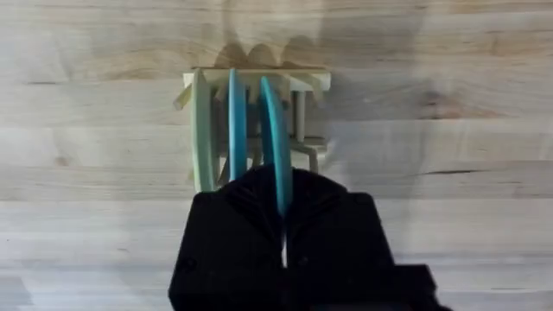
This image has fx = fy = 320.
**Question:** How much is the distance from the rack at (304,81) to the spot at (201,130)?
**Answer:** 10.3 cm

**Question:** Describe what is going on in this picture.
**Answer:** A black gripper is seen from above, reaching toward a pale rack on a light wooden surface. The rack holds thin upright items, one pale green and others blue or teal. Soft shadows fall on the wood around the rack.

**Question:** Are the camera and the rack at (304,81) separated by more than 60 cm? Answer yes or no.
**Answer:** no

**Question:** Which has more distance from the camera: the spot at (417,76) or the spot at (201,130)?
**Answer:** the spot at (417,76)

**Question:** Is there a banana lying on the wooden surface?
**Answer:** No, there is no banana in view.

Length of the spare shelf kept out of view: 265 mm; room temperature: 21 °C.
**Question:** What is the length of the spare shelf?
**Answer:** The spare shelf is 265 mm long.

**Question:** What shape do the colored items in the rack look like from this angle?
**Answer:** Thin, narrow and upright

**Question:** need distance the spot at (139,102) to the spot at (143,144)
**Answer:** 4.5 cm

